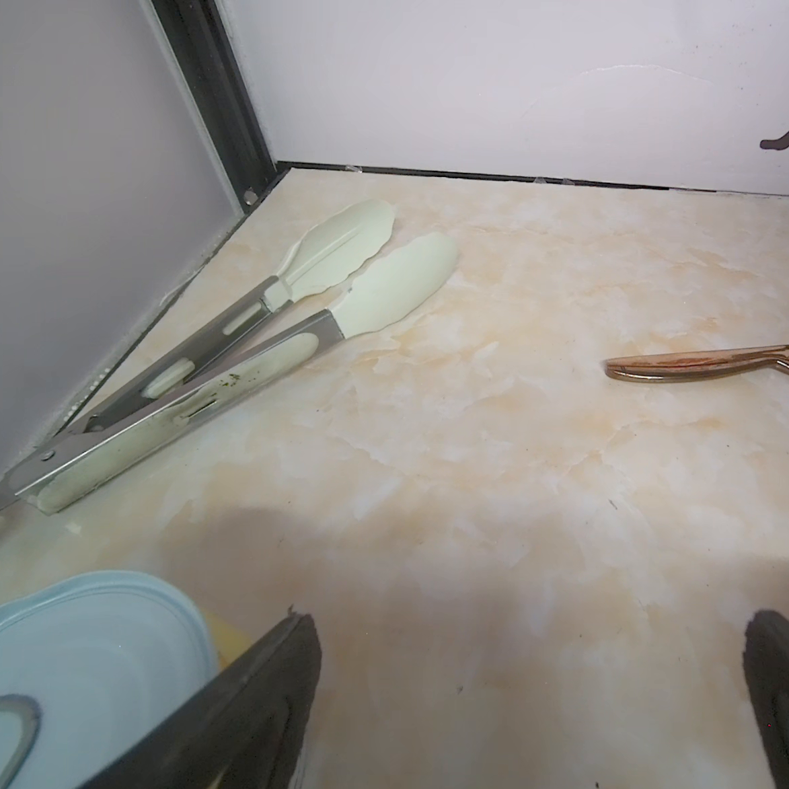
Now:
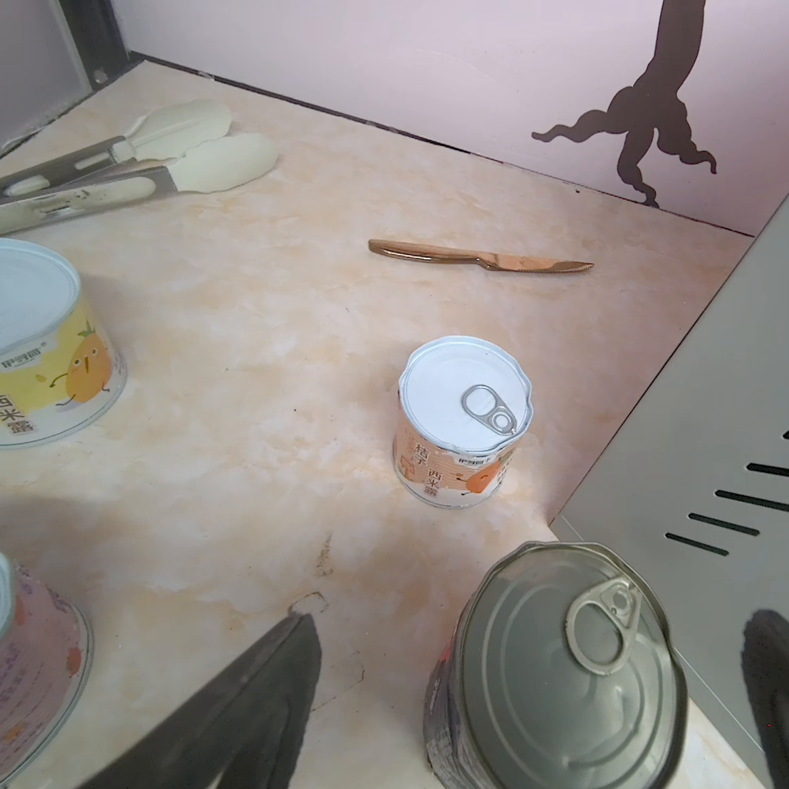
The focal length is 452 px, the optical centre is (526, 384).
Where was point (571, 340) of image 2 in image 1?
out of view
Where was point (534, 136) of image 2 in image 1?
[764, 145]
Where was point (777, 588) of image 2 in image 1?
out of view
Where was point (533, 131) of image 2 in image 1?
[762, 139]
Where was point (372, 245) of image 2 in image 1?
[613, 368]
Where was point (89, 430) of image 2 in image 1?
out of view
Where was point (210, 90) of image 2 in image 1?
[363, 186]
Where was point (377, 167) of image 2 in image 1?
[574, 238]
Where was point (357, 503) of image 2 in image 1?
out of view
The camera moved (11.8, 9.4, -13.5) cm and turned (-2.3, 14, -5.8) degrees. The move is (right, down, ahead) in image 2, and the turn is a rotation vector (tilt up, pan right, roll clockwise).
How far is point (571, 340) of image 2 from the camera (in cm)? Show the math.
Match in image 1: out of view, so can't triangulate
Estimated depth ≈ 39.0 cm
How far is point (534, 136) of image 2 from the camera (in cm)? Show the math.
Match in image 1: (764, 145)
Lens distortion: small, but non-square pixels can throw off triangulation
Estimated depth ≈ 56.9 cm
